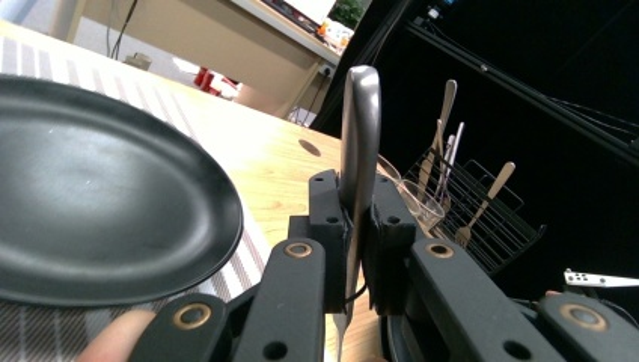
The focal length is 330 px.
> Does the black plate near (x=97, y=204) sit beyond the 5 inches mark from the camera? True or false?
True.
> How distant is the grey metal table knife near (x=359, y=144) from the black plate near (x=97, y=204)?
9 inches.
> Give me the depth of the grey metal table knife near (x=359, y=144).
3 inches.
> In this image, is the point at (x=62, y=181) over 20 inches away from the camera? True or false?
False.
